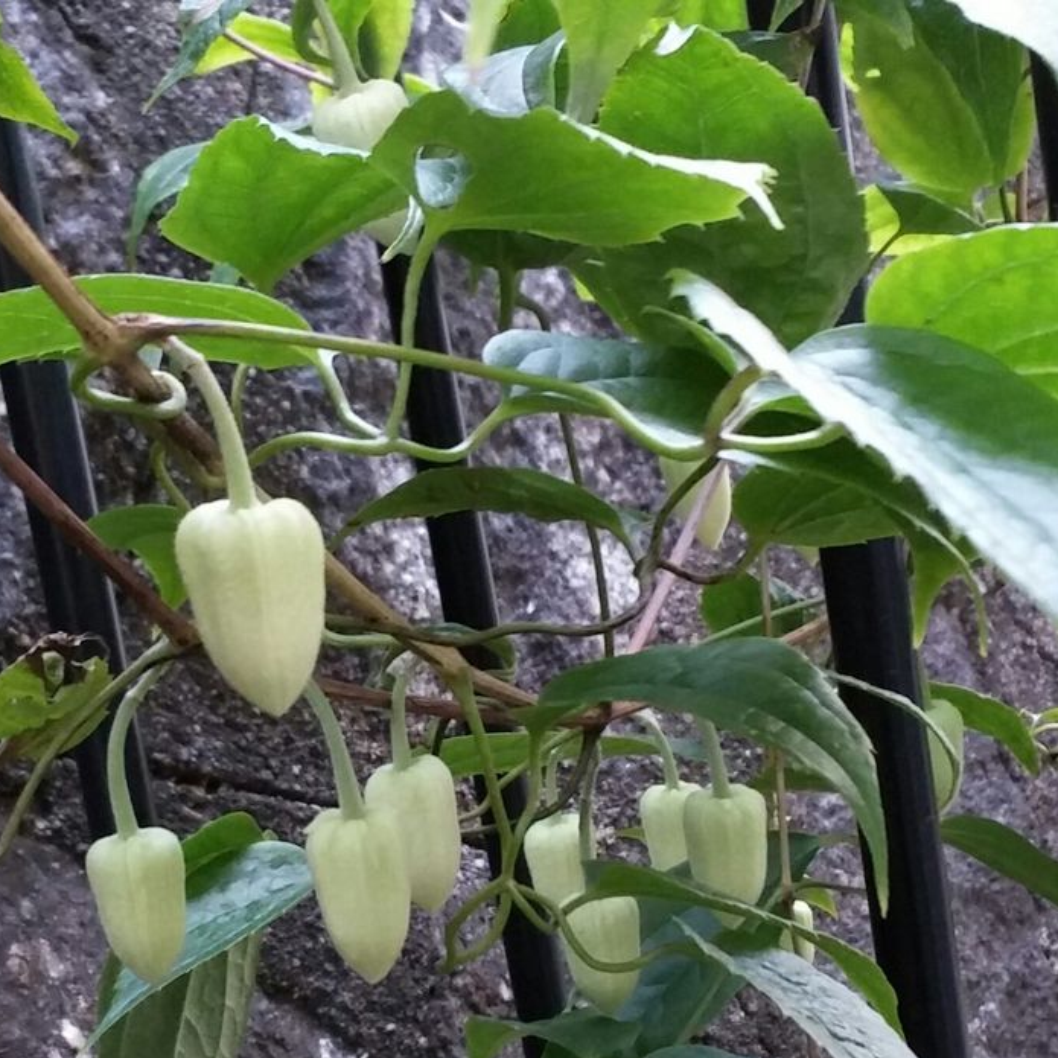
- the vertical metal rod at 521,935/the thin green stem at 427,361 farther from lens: vertical metal rod
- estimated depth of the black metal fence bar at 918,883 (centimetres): 33
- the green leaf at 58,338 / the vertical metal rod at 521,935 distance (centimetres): 14
